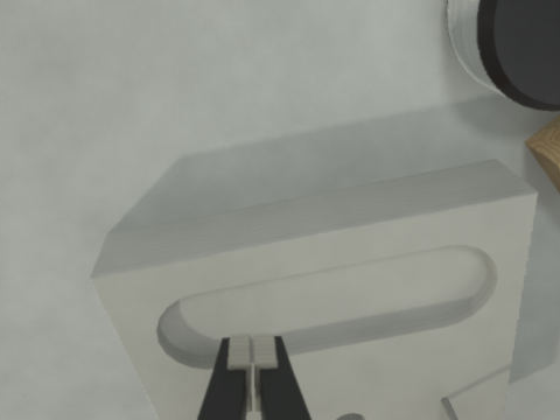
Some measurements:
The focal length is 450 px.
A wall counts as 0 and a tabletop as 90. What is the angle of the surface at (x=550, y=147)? 0°
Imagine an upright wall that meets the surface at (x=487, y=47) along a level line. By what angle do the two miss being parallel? 45°
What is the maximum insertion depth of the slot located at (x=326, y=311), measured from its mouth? 0.009 m
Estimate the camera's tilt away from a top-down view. 31°
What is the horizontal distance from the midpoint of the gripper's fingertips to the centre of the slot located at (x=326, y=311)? 0.047 m
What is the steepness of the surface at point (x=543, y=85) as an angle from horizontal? 0°
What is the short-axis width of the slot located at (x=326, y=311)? 0.054 m
